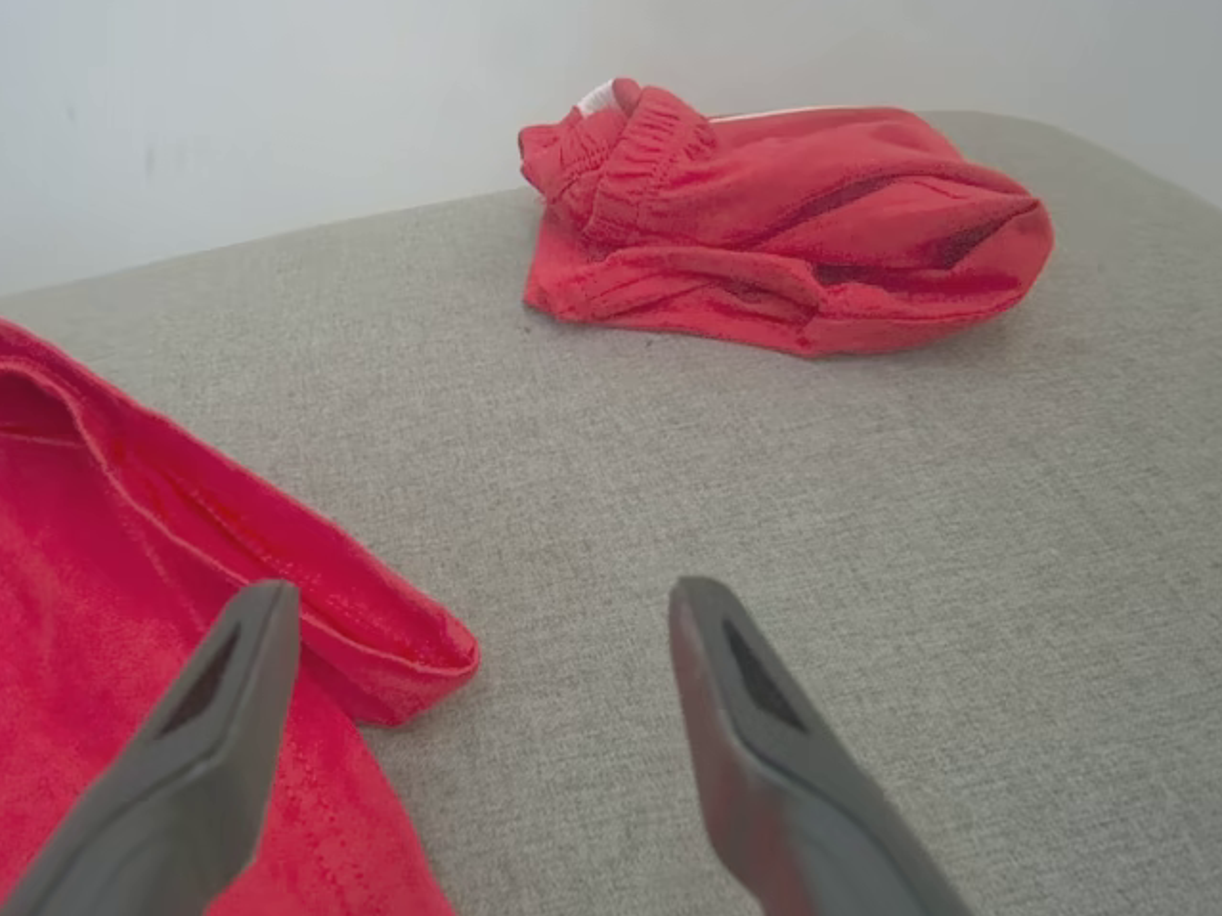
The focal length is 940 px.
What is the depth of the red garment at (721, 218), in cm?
26.1
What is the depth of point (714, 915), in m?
0.15
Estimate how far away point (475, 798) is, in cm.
17.5
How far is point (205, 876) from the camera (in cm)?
7.8
